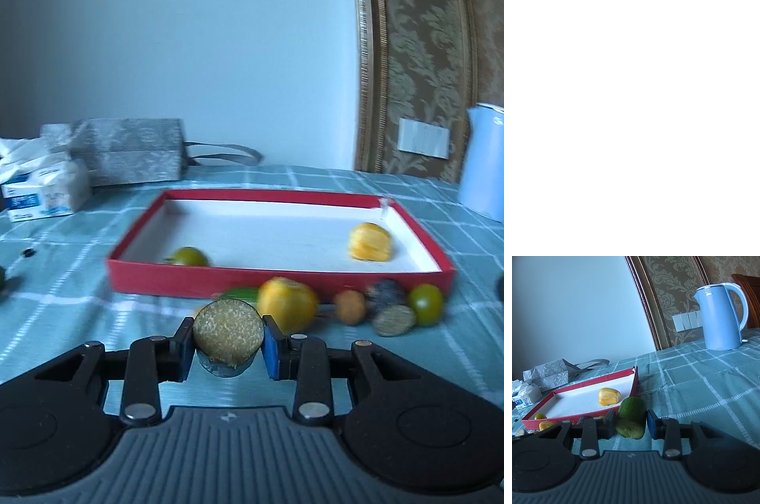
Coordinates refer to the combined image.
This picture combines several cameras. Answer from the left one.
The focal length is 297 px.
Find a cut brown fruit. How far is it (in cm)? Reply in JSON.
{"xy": [228, 333], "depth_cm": 12.3}
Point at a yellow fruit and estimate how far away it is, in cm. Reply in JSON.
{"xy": [288, 304], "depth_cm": 18.6}
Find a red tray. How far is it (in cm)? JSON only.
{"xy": [191, 281], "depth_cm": 23.0}
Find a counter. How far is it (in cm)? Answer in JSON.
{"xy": [449, 370], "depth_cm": 15.7}
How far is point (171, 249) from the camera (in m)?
0.312
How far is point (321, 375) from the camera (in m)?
0.075
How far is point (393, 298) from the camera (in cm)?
18.9
